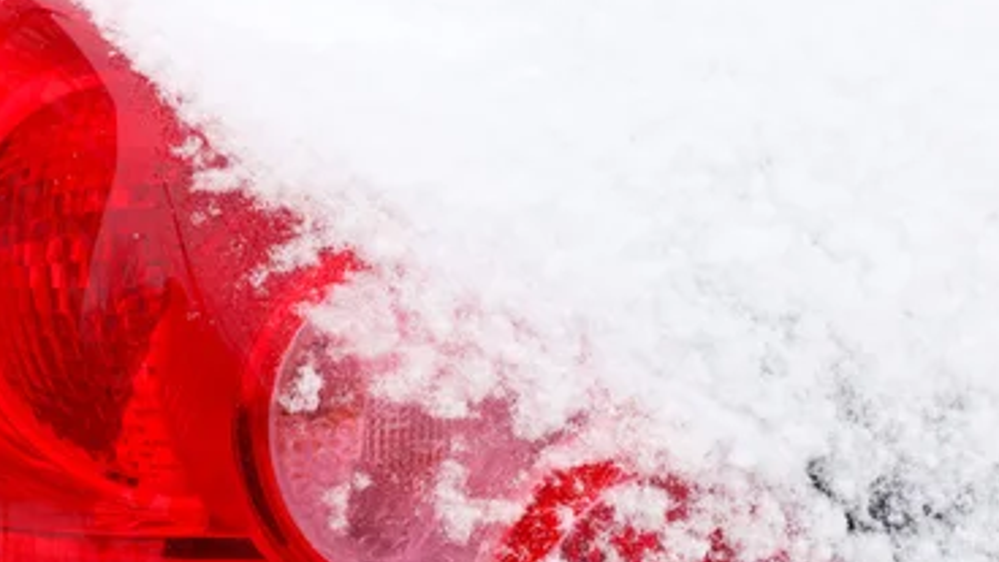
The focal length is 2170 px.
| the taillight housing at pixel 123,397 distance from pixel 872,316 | 0.236m |
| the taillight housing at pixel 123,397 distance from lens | 0.667m |
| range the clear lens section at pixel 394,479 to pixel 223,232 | 0.093m |
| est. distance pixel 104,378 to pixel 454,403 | 0.108m |
